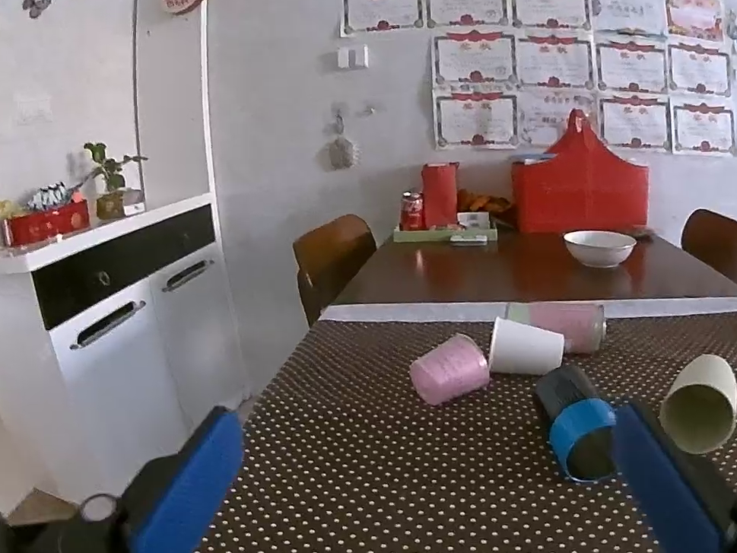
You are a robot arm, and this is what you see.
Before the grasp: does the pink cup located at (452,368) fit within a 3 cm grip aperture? no
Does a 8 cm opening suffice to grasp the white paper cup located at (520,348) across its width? yes
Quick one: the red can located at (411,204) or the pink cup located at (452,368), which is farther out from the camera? the red can
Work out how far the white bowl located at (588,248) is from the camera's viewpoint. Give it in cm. 99.8 cm
